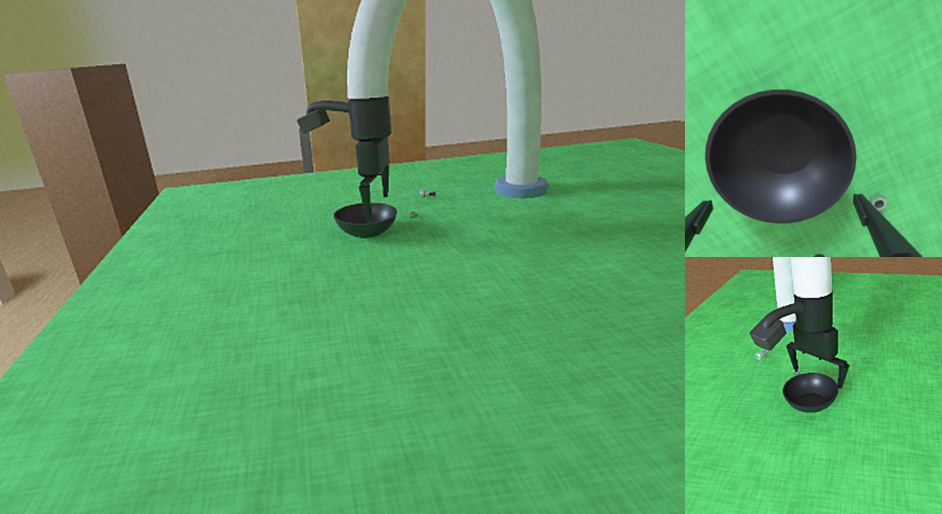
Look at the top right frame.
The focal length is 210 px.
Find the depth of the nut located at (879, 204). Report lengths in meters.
0.196 meters
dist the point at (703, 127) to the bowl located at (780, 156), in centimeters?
6.3 centimeters
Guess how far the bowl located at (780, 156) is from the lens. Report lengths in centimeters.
17.0 centimeters
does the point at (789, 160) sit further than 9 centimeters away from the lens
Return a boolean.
True
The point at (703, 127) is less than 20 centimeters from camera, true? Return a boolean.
True
